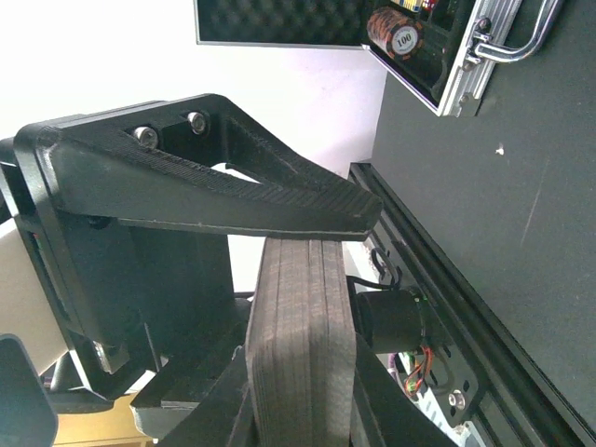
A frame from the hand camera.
The photo places the spot at (x=391, y=48) at a depth of 0.373m.
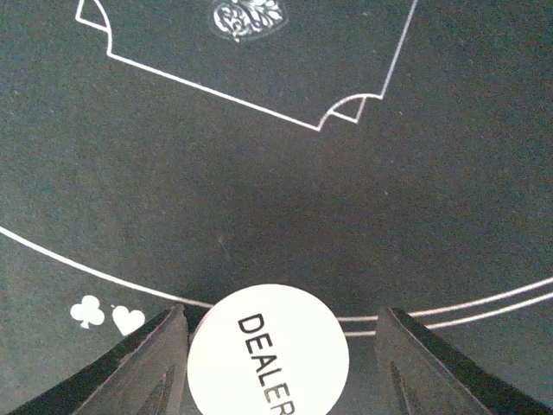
The photo places the spot at (x=181, y=348) at a depth of 0.089m.
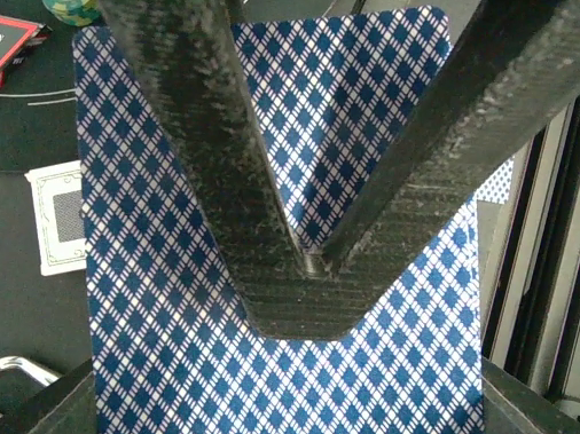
The photo places the spot at (x=9, y=262) at a depth of 0.284m.
